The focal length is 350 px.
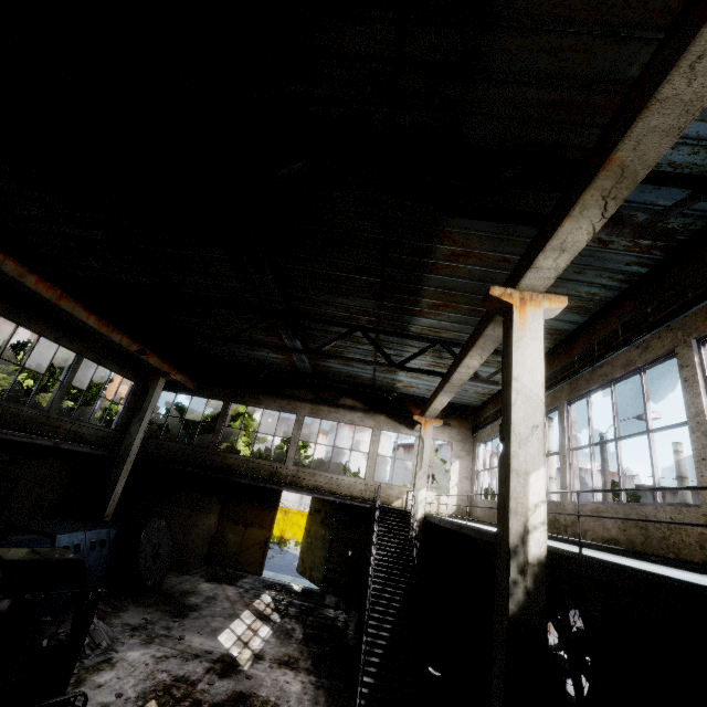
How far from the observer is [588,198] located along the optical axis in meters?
4.07

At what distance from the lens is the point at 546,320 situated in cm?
970

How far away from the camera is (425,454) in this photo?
14.6 metres

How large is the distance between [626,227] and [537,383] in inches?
98.5

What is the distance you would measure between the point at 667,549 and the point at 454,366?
5.54 metres

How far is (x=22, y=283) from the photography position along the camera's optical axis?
9602 mm

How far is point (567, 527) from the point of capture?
8.62 metres

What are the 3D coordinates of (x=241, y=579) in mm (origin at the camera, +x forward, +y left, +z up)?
(15273, 4845, -9761)

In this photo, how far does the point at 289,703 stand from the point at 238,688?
45.1 inches

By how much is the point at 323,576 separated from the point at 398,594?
346 cm

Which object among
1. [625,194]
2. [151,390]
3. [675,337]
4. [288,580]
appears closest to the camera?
[625,194]

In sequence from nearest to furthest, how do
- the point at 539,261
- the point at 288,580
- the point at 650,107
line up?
the point at 650,107 → the point at 539,261 → the point at 288,580

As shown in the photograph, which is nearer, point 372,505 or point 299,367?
point 372,505

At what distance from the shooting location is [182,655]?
8352 millimetres

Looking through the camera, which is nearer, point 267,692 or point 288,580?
point 267,692

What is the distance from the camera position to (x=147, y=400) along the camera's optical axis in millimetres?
15789

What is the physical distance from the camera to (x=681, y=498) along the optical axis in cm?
6494

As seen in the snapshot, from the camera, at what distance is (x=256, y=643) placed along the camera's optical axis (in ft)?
31.8

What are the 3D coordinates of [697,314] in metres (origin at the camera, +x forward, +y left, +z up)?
(5.89, -5.73, 0.65)

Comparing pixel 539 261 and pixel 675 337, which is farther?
pixel 675 337

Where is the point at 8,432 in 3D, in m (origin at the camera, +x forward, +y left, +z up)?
(10.34, 10.10, -2.31)

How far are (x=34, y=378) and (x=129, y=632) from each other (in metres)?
16.7

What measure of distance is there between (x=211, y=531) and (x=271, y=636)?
782 centimetres
